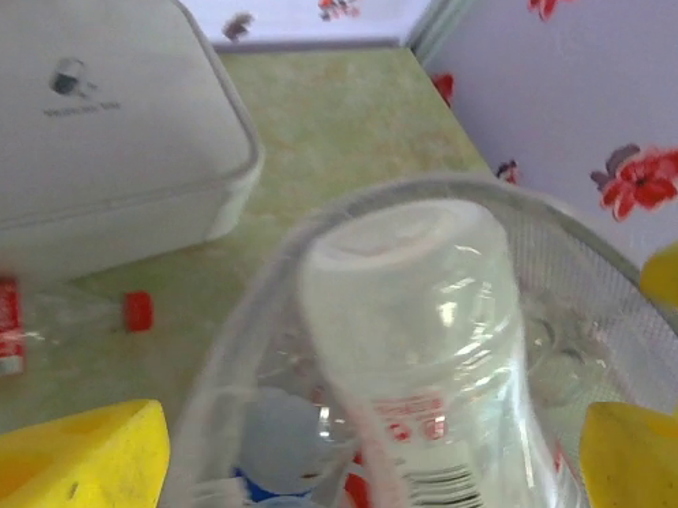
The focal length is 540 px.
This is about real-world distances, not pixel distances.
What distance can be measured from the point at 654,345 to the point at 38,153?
0.403 metres

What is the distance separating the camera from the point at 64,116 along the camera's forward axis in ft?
1.295

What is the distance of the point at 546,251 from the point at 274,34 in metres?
0.505

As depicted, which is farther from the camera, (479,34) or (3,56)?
(479,34)

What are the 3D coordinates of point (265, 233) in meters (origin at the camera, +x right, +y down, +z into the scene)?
(-0.071, -0.020, 0.530)

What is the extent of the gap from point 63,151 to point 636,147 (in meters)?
0.600

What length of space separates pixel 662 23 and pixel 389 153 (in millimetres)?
337

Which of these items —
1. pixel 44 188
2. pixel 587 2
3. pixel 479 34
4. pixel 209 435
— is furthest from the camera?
pixel 479 34

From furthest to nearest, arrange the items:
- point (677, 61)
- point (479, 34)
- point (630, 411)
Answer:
point (479, 34), point (677, 61), point (630, 411)

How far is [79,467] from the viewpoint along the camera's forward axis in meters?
0.071

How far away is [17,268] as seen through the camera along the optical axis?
375 millimetres

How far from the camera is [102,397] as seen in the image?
40.6 centimetres

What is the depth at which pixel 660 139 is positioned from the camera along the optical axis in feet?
1.941

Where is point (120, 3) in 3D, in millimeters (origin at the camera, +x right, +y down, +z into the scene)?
(-191, -220, 466)

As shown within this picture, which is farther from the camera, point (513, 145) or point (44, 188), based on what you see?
point (513, 145)

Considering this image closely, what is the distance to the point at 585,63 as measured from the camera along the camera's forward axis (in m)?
0.637

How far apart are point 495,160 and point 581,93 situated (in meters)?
0.162

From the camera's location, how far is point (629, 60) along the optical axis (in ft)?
1.952

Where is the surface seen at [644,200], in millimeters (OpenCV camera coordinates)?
(370, -64, 625)

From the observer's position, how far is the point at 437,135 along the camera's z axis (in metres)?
0.718

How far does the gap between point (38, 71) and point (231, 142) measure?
148mm

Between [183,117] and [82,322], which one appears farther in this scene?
[183,117]

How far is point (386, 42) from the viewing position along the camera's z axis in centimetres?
78.3
